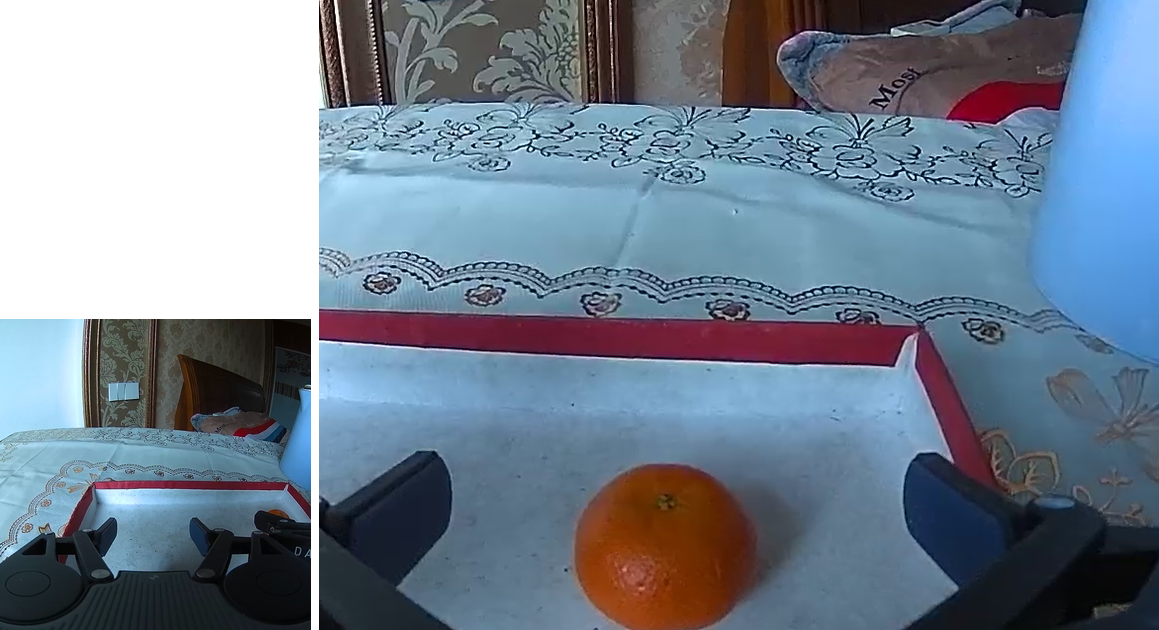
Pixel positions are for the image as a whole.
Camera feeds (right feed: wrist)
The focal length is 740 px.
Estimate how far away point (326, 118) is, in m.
0.55
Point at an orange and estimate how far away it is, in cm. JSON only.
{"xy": [663, 548], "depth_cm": 15.7}
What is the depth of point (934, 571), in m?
0.18
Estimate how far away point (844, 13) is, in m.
1.13
